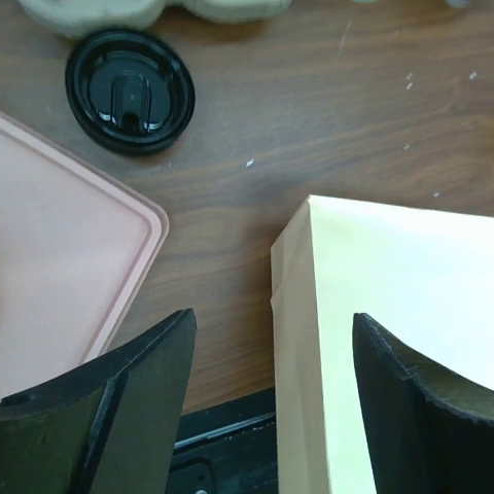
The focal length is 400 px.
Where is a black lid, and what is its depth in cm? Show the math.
Location: (129, 84)
Endpoints: (67, 91), (193, 91)
Span in the image = 193 - 67 = 126 px
True span ~ 8.9 cm
Distance = focal length * true span / span in the image = 400 * 8.9 / 126 = 28.3 cm
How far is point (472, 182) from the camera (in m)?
0.47
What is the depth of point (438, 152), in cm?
44.7
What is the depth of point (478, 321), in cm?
31.5
